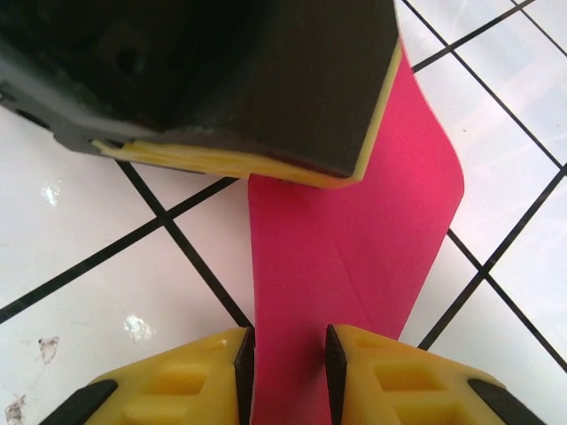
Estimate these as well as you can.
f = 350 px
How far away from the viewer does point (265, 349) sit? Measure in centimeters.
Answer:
11.6 cm
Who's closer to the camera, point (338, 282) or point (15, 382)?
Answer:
Point (15, 382)
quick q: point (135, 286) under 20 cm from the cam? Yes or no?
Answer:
Yes
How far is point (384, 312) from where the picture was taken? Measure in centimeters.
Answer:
13.5 cm
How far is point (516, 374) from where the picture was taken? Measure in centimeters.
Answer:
14.6 cm
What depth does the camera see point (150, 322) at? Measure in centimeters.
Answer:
11.4 cm
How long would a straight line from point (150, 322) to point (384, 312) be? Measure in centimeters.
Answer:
8.6 cm
